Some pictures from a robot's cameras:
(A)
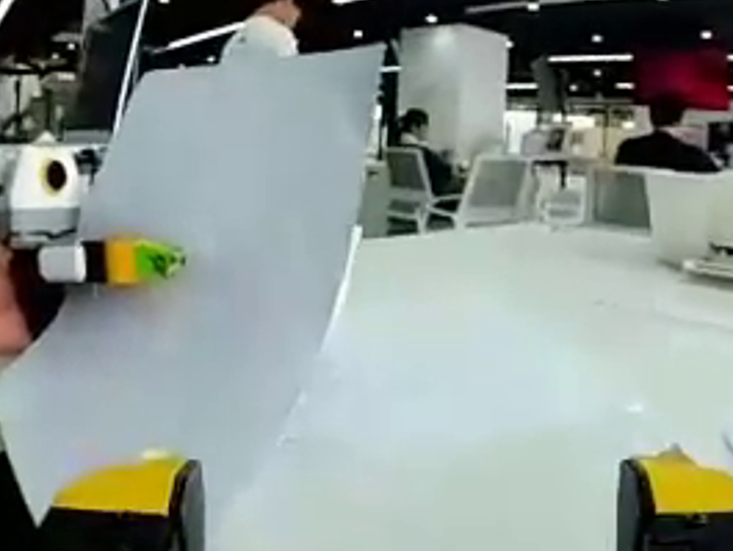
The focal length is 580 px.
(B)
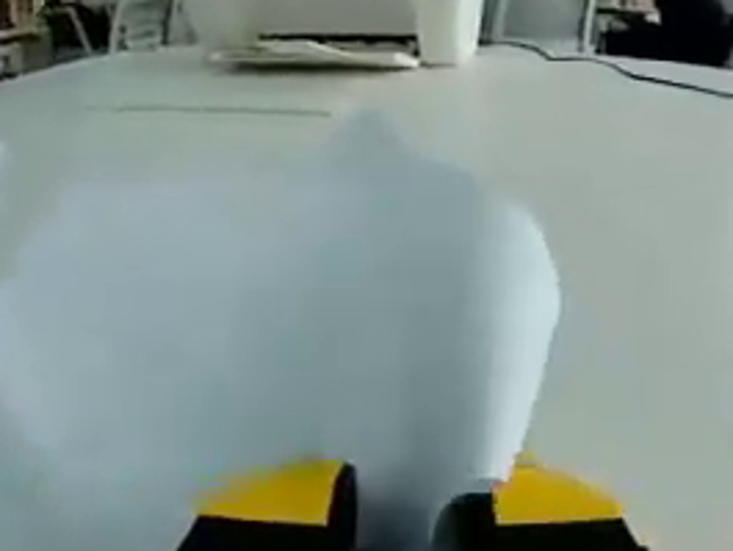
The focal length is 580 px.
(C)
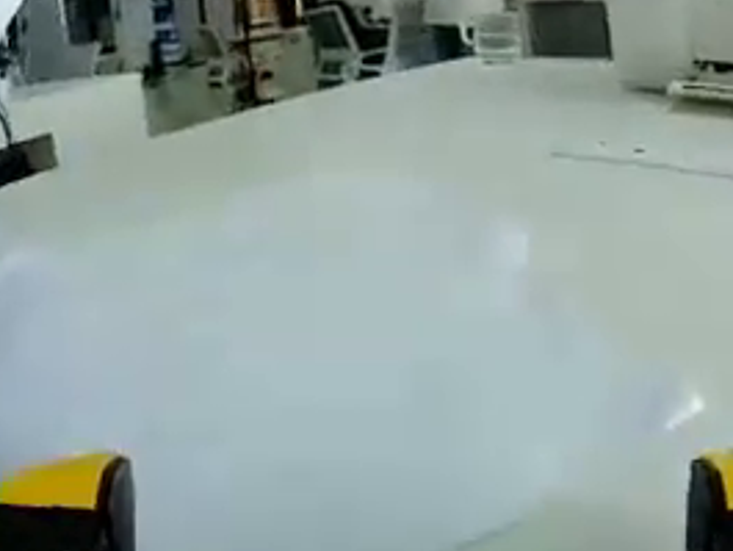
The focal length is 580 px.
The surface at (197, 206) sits 37.6 cm from the camera.
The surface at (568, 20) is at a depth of 206.6 cm.
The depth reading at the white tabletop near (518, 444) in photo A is 30.7 cm.
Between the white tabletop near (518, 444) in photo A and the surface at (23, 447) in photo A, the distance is 26.8 cm.
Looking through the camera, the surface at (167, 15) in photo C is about 443.4 cm away.
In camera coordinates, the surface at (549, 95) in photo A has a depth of 382.2 cm.
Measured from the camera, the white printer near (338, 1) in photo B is 71.7 cm away.
